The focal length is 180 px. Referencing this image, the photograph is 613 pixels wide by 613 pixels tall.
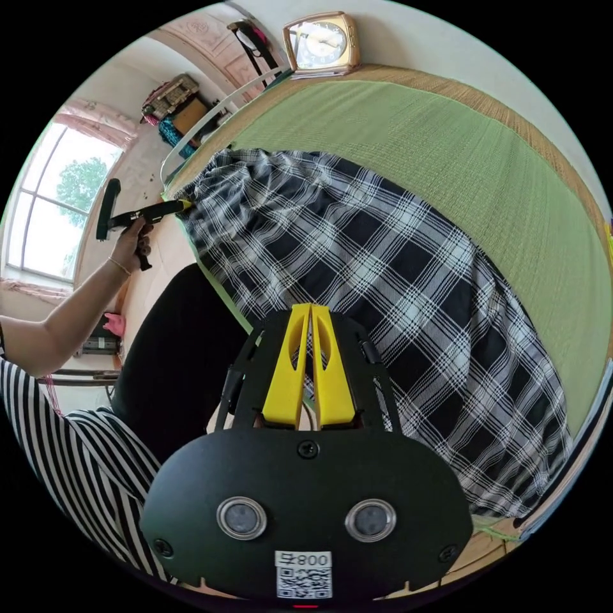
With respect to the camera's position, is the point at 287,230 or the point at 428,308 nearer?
the point at 428,308

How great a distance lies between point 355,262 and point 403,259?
0.05 metres

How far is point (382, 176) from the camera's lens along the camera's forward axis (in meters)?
0.19

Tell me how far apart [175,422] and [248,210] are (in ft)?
1.14

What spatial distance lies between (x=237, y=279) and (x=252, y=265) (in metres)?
0.03

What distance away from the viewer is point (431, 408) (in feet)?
0.43

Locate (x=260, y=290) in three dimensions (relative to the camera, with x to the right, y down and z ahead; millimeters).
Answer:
(-55, -27, 216)

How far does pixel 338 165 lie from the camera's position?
19.7cm

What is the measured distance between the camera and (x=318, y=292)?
19.3cm

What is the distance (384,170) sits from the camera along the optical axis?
0.622 feet

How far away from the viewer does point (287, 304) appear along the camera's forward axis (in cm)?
19.7

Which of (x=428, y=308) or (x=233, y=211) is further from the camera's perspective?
(x=233, y=211)

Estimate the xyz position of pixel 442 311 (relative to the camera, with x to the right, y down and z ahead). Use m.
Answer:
(0.130, 0.000, 0.140)

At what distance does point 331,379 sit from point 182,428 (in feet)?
0.92

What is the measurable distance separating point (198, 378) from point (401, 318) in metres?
0.28

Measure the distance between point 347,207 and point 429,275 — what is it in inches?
4.90

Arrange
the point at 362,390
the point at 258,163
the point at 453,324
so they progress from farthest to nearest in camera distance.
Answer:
the point at 258,163 → the point at 453,324 → the point at 362,390

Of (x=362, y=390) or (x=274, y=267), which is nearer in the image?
(x=362, y=390)

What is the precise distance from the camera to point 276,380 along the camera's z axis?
0.07 metres

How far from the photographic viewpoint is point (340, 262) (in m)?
0.19

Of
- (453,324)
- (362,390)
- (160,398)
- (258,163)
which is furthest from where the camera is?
(258,163)

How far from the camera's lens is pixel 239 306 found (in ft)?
0.74

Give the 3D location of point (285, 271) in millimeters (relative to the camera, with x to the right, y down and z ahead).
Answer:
(-23, -49, 210)
